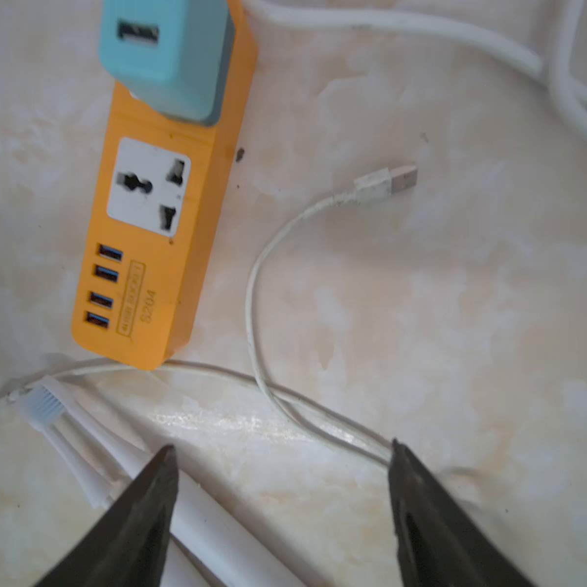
What lateral offset separates the orange power strip from the gripper's fingertips? Answer in centimeters. Format: JSON Use signs: + is right. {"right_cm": -5.3}
Is the teal adapter inside 5 cm of the manipulator's finger tips? Format: JSON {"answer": false}
gripper pushed 20 cm where it points... still short of the orange power strip? Format: JSON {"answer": false}
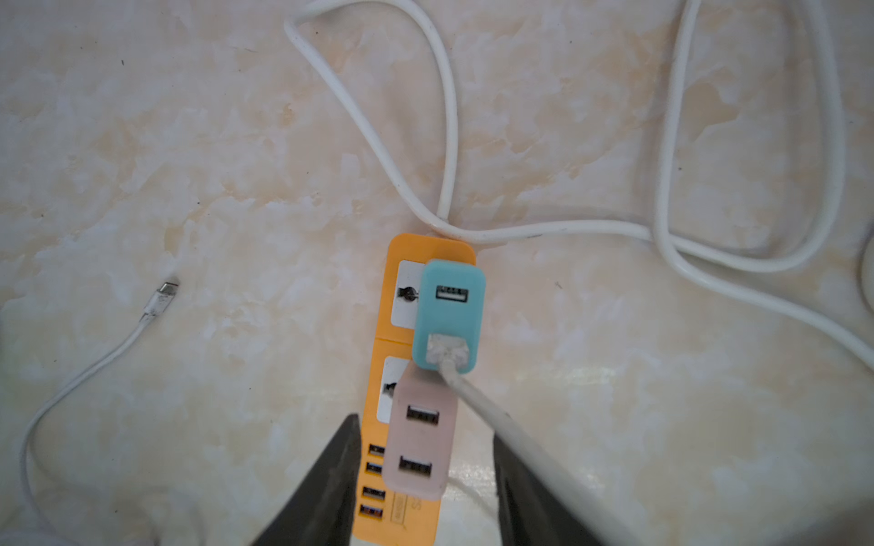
What lateral offset separates the teal adapter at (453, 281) from the gripper's fingertips? Answer in centimeters. Format: JSON Positive means right. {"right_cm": 1.0}
Is the orange power strip inside 20 cm of the manipulator's finger tips? Format: JSON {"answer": true}
gripper pushed 2 cm where it points... still short of the teal adapter? Format: JSON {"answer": true}
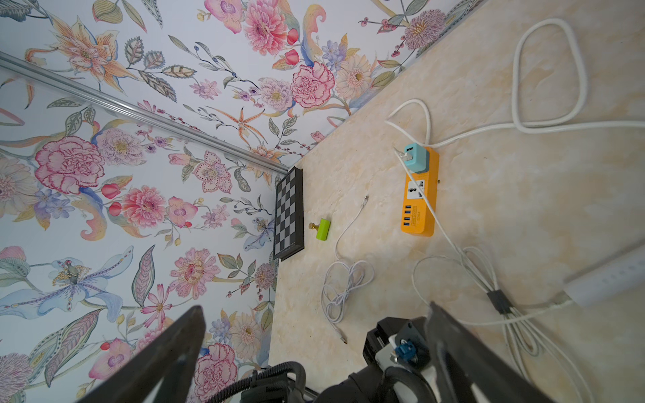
What lateral offset separates the teal adapter from the gripper's fingertips? Answer in centimeters. Format: JSON Use signs: + is right. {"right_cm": 17.9}
Is the orange power strip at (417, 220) inside 17 cm of the manipulator's finger tips? Format: JSON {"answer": false}
gripper pushed 60 cm where it points... still short of the teal adapter? Format: JSON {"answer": false}
